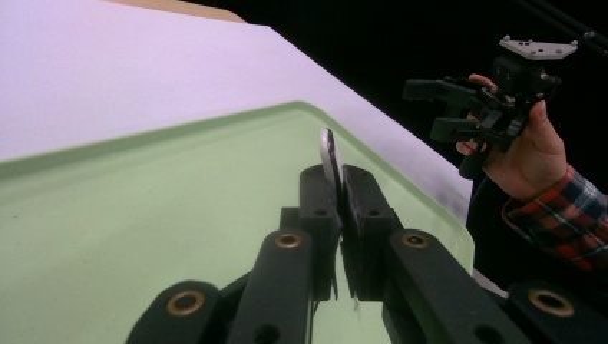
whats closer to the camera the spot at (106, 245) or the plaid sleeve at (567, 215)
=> the spot at (106, 245)
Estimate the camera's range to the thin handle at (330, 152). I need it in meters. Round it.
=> 0.10 metres
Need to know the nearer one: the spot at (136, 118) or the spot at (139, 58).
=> the spot at (136, 118)
